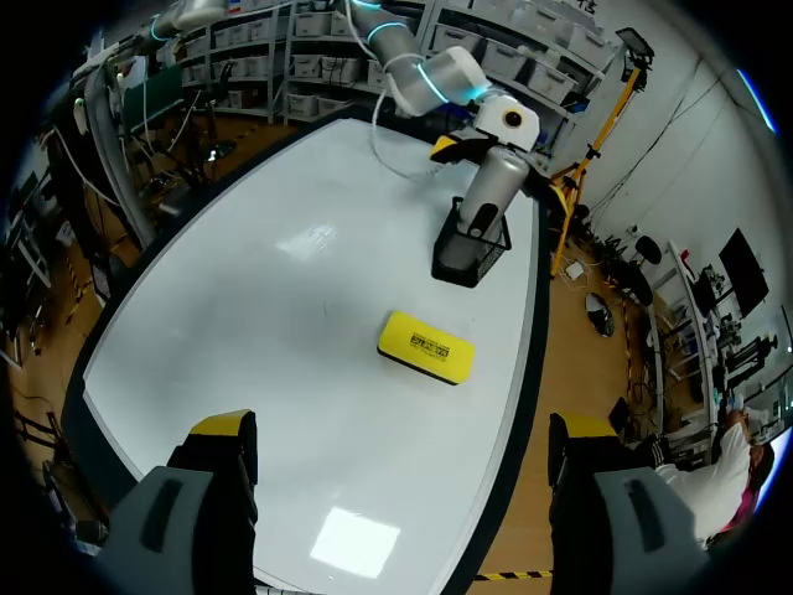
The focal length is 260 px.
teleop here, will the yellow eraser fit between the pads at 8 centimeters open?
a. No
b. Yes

b

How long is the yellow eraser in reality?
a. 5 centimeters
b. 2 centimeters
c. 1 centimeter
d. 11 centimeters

d

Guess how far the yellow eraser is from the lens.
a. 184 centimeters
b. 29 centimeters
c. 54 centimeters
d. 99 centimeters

b

